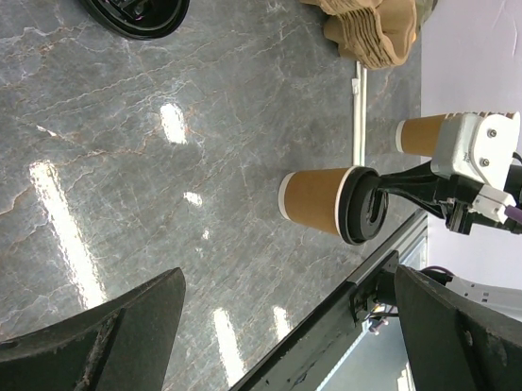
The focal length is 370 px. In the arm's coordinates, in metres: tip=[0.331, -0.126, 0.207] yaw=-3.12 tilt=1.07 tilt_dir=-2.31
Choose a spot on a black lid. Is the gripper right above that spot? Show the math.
Black lid: at (139, 19)
Where the gripper would land: (78, 223)
Gap right in the picture ~ 0.046 m
Gap up in the picture ~ 0.146 m
Picture right, in the arm's axes = (cos(yaw), sin(yaw)) = (cos(-3.12), sin(-3.12)) = (-1.000, -0.022)
Picture up, in the arm's axes = (-sin(yaw), cos(yaw)) = (0.022, -1.000)
Move = gap right * picture right + gap up * picture up = 0.046 * (-1.000, -0.022) + 0.146 * (0.022, -1.000) = (-0.043, -0.147) m
New position = tip + move = (0.331, -0.126) + (-0.043, -0.147) = (0.288, -0.273) m
Distance to move = sqrt((-0.043)**2 + (-0.147)**2) = 0.153 m
Lined up (within 0.02 m)? 0.153 >= 0.02, so no
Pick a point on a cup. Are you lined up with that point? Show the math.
Cup: at (338, 202)
Where the gripper would land: (78, 223)
Gap right in the picture ~ 0.222 m
Gap up in the picture ~ -0.001 m
Picture right, in the arm's axes = (cos(yaw), sin(yaw)) = (cos(-3.12), sin(-3.12)) = (-1.000, -0.022)
Picture up, in the arm's axes = (-sin(yaw), cos(yaw)) = (0.022, -1.000)
Move = gap right * picture right + gap up * picture up = 0.222 * (-1.000, -0.022) + (-0.001) * (0.022, -1.000) = (-0.222, -0.004) m
New position = tip + move = (0.331, -0.126) + (-0.222, -0.004) = (0.109, -0.130) m
Distance to move = sqrt((-0.222)**2 + (-0.004)**2) = 0.222 m
Lined up (within 0.02 m)? 0.222 >= 0.02, so no
